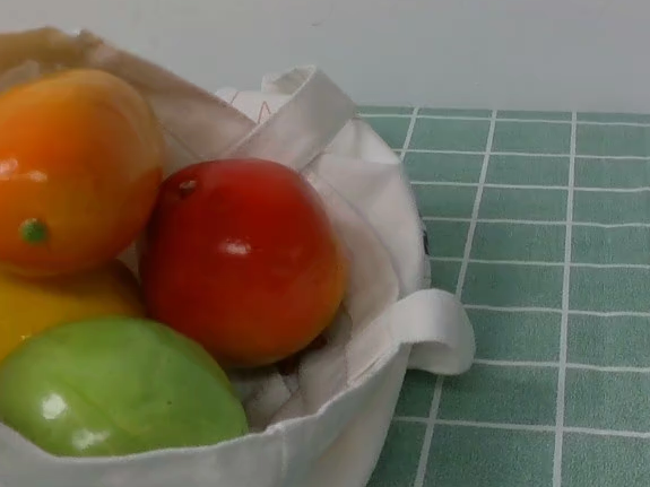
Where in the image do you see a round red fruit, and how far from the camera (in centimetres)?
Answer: [243, 259], 35.8 centimeters
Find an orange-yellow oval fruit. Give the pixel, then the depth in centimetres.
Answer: [49, 171], 30.9 centimeters
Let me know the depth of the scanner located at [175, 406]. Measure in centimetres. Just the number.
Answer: Not in this picture.
